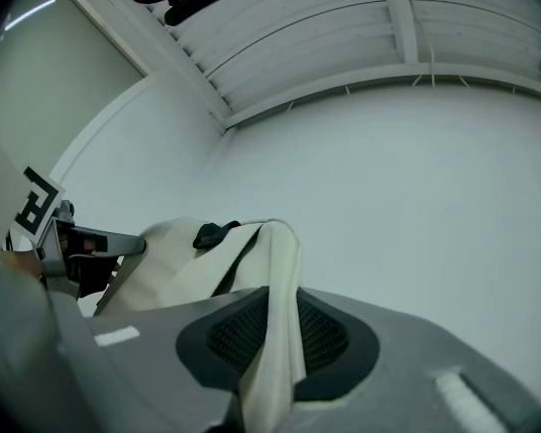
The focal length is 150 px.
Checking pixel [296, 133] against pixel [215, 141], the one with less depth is pixel [296, 133].
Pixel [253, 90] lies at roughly 129 centimeters from the camera.
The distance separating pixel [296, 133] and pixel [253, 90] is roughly 81 centimeters.
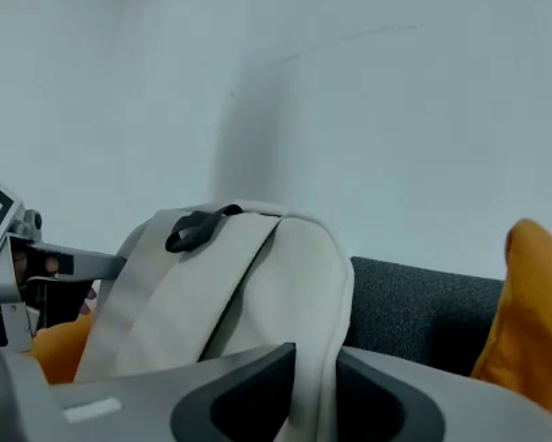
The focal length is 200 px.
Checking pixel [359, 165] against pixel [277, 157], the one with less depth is pixel [359, 165].
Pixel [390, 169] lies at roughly 22 centimeters from the camera.
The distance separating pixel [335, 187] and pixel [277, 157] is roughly 11 centimeters.
